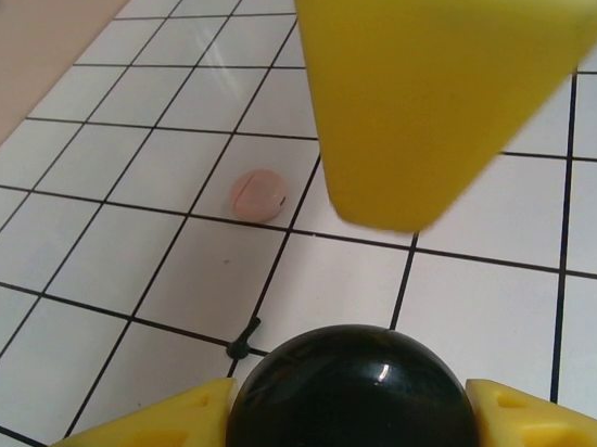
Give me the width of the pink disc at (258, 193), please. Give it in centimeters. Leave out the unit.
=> 4.9
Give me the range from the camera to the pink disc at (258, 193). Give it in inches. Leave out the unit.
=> 13.6
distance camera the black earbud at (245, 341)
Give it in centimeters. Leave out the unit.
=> 29.8
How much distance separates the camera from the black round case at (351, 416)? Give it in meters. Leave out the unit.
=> 0.073
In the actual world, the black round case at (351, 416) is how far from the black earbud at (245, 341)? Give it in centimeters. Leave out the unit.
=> 23.8
